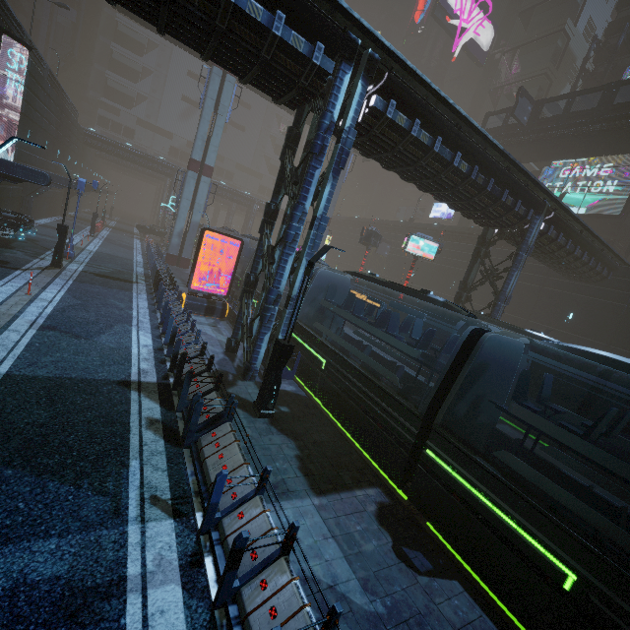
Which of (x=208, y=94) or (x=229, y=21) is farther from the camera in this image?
(x=208, y=94)

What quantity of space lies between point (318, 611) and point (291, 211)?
10105mm

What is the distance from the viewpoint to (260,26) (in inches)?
345

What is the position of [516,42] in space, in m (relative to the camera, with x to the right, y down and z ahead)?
(32.79, -44.34, 51.31)

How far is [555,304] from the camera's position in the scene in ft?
89.8

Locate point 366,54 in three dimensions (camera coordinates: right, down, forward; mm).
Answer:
(1683, -8479, 10258)

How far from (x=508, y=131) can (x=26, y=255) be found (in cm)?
4437

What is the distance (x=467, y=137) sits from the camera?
538 inches

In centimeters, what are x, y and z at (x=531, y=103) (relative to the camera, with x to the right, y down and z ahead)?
(2179, -2129, 3177)

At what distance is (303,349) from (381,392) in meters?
4.83

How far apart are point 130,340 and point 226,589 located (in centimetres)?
1007

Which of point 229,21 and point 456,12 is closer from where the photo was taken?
point 229,21

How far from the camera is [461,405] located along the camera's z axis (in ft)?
26.0

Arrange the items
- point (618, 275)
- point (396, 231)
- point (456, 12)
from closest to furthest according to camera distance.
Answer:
point (618, 275)
point (396, 231)
point (456, 12)

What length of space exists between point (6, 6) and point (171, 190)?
34.0 m

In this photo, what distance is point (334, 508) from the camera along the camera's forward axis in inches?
281

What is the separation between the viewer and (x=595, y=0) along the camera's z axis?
46.7m

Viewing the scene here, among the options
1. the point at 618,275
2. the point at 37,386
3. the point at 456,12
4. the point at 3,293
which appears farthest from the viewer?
the point at 456,12

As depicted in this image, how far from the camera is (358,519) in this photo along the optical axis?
23.2 ft

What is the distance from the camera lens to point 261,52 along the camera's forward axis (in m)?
9.21

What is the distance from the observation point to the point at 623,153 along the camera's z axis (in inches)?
1152

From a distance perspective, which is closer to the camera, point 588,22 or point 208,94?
point 208,94

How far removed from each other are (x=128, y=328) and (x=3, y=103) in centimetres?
1811
